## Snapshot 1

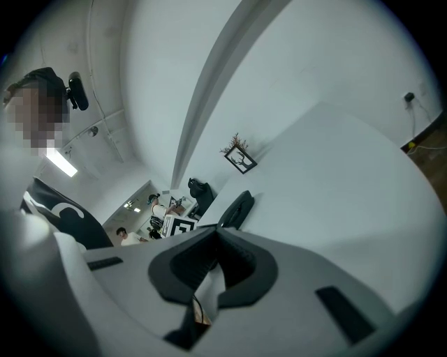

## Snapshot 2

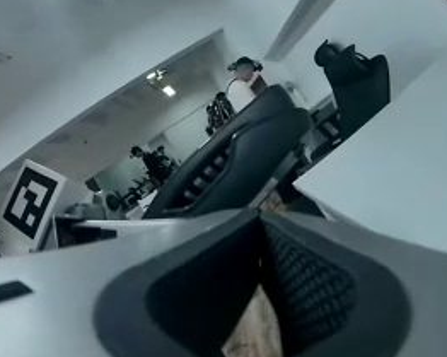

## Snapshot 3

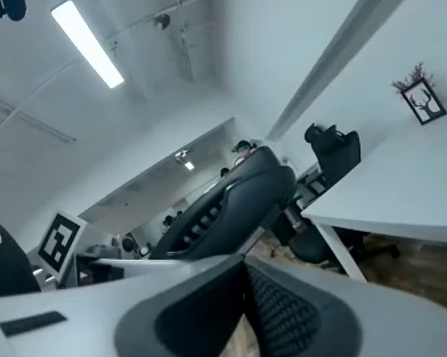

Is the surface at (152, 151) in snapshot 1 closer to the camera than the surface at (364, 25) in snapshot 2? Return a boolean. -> false
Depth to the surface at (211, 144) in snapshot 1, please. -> 1068 millimetres
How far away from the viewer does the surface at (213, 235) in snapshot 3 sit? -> 169 millimetres
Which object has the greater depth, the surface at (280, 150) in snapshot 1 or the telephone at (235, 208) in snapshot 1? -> the surface at (280, 150) in snapshot 1
